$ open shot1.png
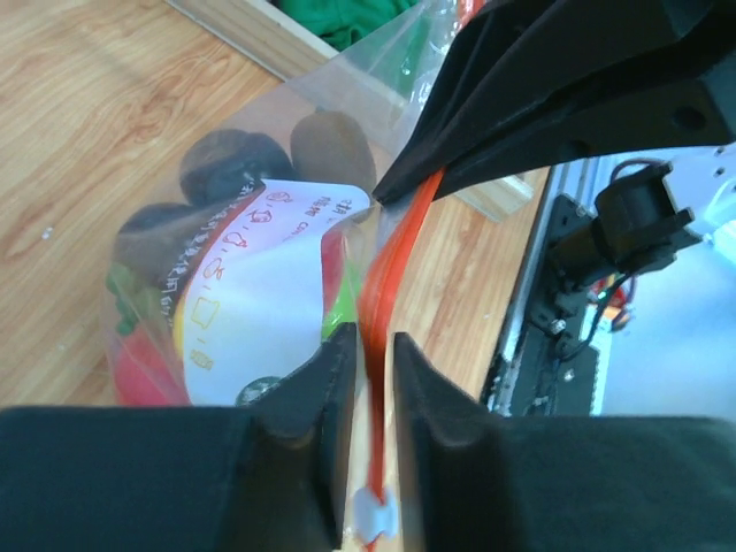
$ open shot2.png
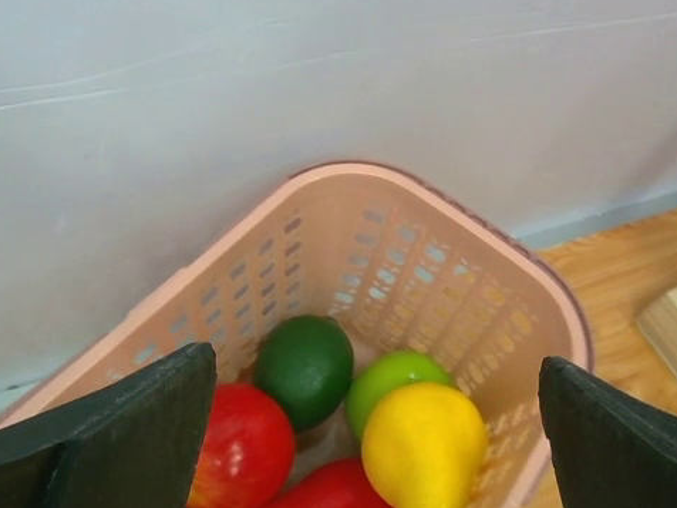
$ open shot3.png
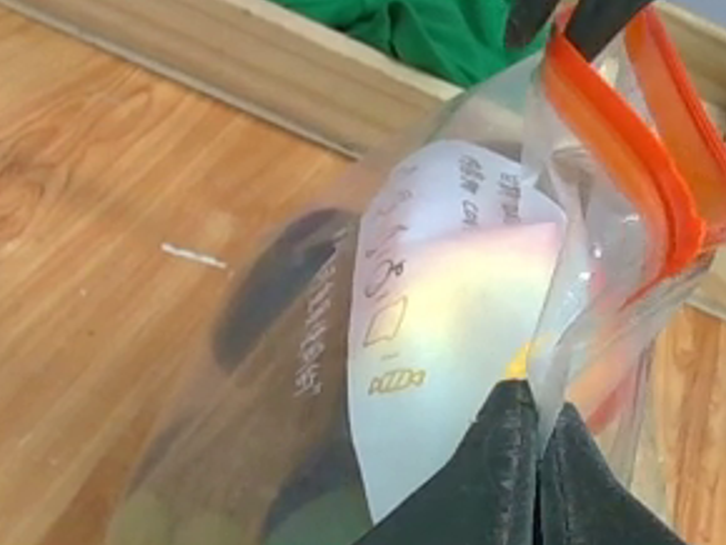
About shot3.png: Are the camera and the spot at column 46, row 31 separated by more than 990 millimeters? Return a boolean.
false
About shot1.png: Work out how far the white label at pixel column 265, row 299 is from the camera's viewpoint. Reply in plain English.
The camera sees the white label at pixel column 265, row 299 at a depth of 156 millimeters.
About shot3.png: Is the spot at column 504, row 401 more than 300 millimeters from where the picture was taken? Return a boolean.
false
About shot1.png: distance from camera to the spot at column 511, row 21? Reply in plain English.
The z-distance from the camera to the spot at column 511, row 21 is 150 millimeters.
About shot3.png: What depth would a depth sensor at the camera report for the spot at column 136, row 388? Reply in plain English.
From the lens, the spot at column 136, row 388 is about 366 millimeters away.
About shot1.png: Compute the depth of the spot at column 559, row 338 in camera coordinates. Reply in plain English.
The distance from the camera to the spot at column 559, row 338 comes out to 466 millimeters.
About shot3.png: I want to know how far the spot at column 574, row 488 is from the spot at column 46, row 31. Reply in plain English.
Between the spot at column 574, row 488 and the spot at column 46, row 31, the distance is 455 millimeters.
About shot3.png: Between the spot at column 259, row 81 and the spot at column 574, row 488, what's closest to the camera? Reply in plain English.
Looking at the spot at column 259, row 81 and the spot at column 574, row 488, the camera sits closer to the spot at column 574, row 488.
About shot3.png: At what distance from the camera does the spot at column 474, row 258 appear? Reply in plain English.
The spot at column 474, row 258 is at a depth of 182 millimeters.
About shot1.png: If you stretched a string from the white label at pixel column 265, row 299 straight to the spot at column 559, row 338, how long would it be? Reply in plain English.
distance from the white label at pixel column 265, row 299 to the spot at column 559, row 338 is roughly 390 millimeters
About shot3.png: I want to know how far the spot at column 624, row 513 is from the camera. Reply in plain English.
The distance from the camera to the spot at column 624, row 513 comes out to 92 millimeters.
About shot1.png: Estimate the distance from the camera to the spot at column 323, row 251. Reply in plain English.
The distance between the lens and the spot at column 323, row 251 is 161 millimeters.
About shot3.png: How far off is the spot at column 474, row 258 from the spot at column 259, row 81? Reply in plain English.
Measured in 3D, the distance from the spot at column 259, row 81 to the spot at column 474, row 258 is 324 millimeters.
